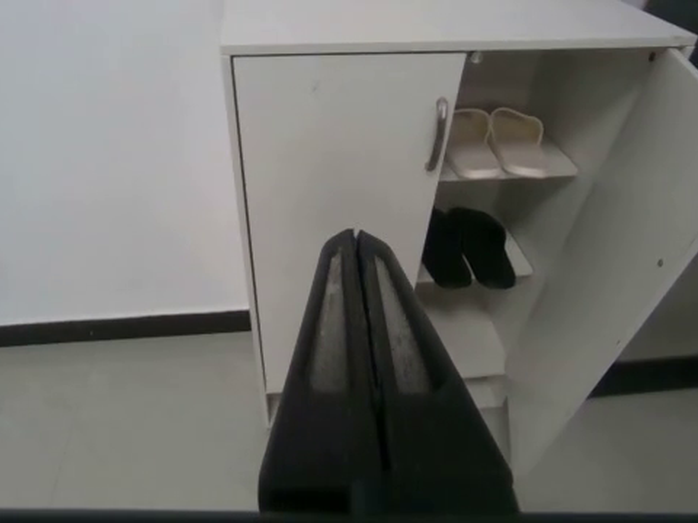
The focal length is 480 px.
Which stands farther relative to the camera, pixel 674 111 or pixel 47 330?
pixel 47 330

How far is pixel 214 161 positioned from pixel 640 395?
1.087 metres

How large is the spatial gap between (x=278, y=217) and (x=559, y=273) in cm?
48.5

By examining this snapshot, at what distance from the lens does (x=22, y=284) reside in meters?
0.956

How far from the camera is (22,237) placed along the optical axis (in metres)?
0.884

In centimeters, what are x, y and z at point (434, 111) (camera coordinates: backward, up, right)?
(-54.5, 16.9, 9.5)

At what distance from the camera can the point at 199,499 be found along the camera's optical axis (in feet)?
2.916

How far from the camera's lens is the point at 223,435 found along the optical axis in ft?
3.215

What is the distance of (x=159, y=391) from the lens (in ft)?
3.385

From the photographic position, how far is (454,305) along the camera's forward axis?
1.099m

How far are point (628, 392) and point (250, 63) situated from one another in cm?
112.6

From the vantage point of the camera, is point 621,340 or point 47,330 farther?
point 47,330

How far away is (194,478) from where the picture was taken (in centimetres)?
91.3

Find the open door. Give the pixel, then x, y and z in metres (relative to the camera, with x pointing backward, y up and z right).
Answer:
(668, 249), at (-0.590, 0.015, 0.379)

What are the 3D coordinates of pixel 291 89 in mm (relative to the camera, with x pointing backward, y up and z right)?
(-492, 179, -60)

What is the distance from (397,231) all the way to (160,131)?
1.468 ft

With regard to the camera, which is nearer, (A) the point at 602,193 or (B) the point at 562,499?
(A) the point at 602,193

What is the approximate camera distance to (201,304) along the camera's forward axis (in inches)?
42.56
